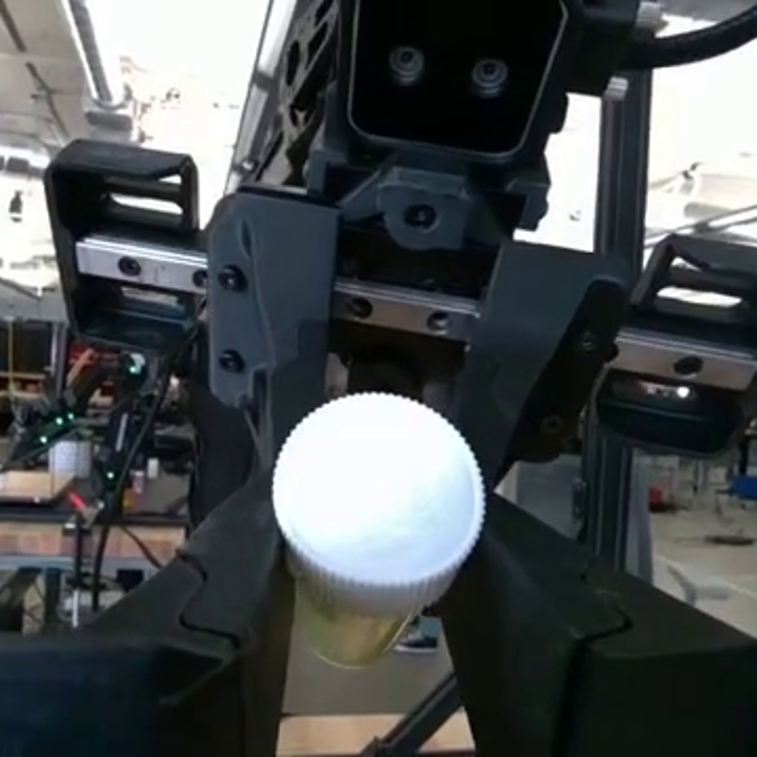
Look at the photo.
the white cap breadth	1.0 inches
